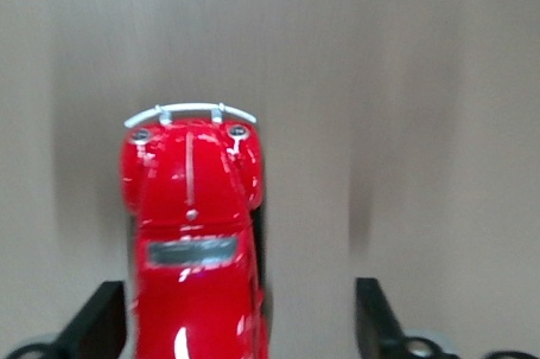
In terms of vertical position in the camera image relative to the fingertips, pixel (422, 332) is further down.
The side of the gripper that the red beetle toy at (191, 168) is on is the left.
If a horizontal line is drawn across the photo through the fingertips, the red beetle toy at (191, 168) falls above it.
